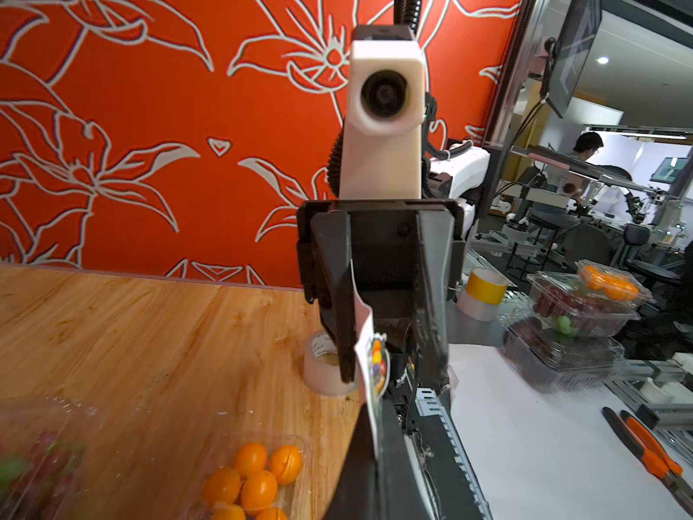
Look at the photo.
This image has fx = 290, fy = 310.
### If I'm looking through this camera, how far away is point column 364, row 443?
7.5 centimeters

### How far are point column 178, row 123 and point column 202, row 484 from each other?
57.4 centimeters

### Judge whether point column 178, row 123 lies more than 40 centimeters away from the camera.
yep

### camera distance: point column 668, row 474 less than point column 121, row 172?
yep

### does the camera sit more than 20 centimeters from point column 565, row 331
yep

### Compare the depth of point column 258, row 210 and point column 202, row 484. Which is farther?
point column 258, row 210

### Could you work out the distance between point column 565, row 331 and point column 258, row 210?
67.0 centimeters

